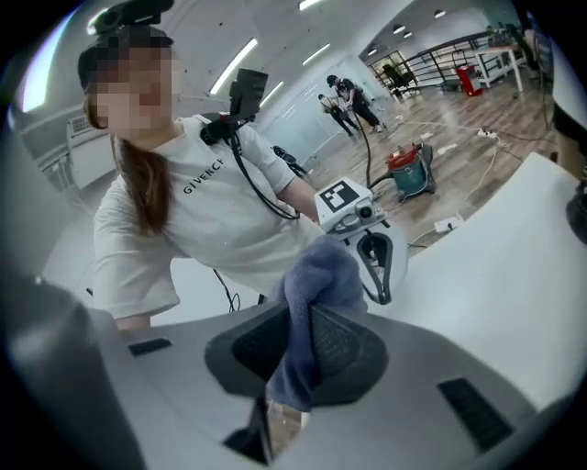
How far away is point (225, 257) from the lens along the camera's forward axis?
1.220ft

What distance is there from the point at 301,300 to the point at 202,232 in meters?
0.35

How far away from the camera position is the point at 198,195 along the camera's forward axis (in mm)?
311

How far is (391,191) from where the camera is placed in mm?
1403

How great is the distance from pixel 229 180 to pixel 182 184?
13.0cm

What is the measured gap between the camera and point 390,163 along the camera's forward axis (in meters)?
1.07

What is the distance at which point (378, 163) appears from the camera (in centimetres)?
191.4

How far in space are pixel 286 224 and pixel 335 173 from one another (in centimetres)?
283.9

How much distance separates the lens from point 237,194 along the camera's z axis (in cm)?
35.5

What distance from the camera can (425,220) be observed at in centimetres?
94.9

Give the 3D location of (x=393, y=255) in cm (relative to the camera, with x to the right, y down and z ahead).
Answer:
(11.6, 2.6, 14.6)

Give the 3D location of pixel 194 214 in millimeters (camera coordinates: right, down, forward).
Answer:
(-268, -51, 313)

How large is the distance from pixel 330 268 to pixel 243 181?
1.152ft

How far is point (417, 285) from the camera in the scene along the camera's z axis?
0.21m

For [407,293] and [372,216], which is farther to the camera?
[407,293]

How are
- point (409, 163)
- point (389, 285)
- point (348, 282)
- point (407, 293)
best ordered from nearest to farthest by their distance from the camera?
point (348, 282) → point (389, 285) → point (407, 293) → point (409, 163)

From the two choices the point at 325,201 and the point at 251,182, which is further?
the point at 251,182
